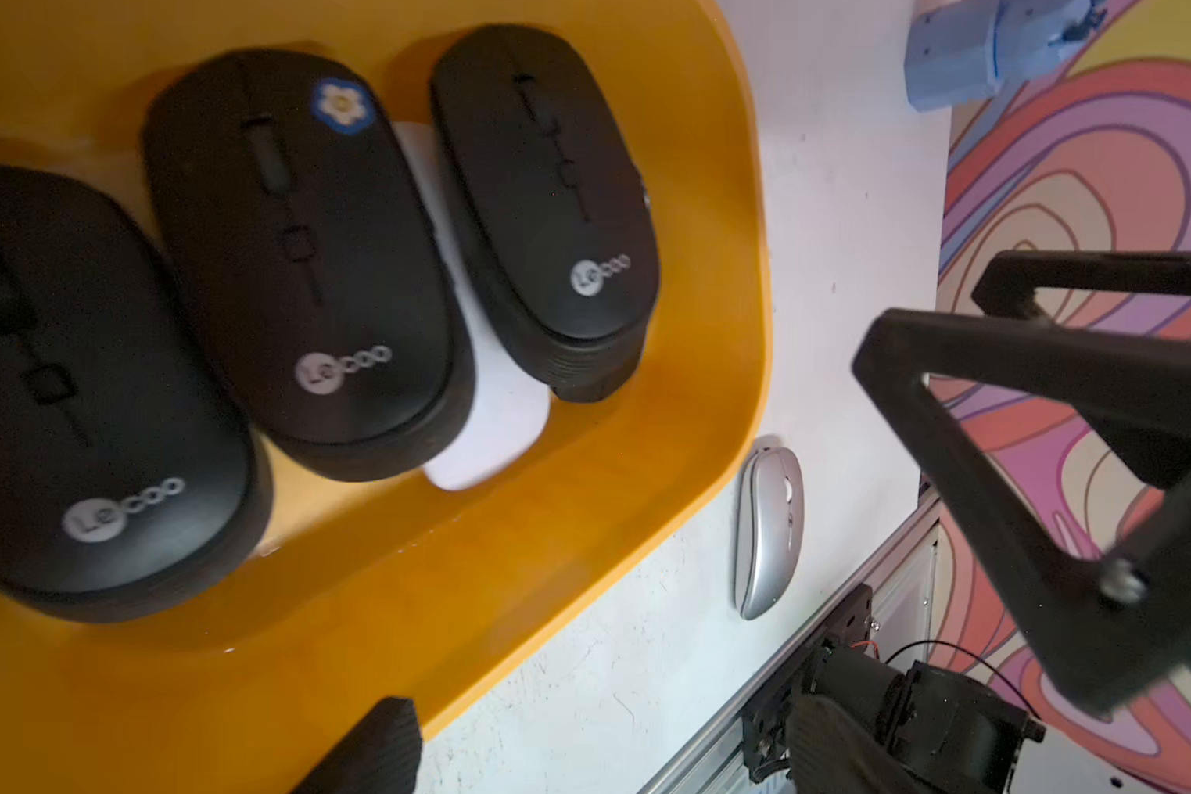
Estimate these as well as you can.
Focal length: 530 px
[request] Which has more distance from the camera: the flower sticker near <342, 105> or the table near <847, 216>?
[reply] the table
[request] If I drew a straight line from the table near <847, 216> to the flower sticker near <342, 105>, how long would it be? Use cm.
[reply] 34.4 centimeters
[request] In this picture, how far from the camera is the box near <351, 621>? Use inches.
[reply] 6.6 inches
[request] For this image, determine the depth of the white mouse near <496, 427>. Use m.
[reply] 0.184 meters
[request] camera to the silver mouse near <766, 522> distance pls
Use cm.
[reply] 32.2 centimeters
